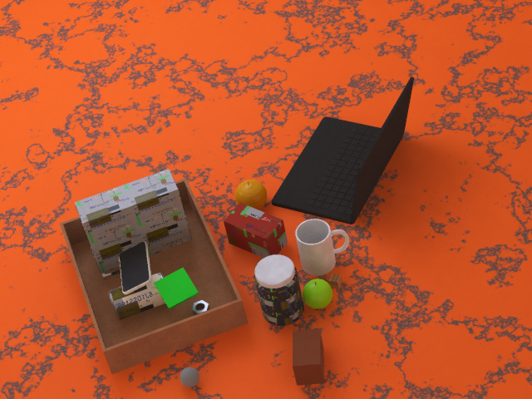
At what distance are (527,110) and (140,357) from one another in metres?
1.08

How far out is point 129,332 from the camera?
8.971 ft

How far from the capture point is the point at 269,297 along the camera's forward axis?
2619 mm

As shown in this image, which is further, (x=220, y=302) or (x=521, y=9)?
(x=521, y=9)

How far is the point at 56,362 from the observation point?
271.3 cm

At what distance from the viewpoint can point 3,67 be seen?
135.71 inches

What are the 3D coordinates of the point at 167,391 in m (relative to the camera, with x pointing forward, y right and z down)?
(2.615, -0.199, 0.388)

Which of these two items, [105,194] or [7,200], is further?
[7,200]

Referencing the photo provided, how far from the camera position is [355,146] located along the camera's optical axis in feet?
9.88

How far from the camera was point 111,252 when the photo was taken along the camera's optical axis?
283.2 centimetres

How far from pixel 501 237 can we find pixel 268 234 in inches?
19.61

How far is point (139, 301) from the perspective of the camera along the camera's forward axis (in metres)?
2.73

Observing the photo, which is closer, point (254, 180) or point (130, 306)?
point (130, 306)

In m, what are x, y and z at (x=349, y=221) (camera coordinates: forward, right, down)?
(2.852, 0.184, 0.048)

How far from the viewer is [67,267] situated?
9.513ft

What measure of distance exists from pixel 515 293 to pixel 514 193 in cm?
28.7

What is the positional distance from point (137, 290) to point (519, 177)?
34.69 inches
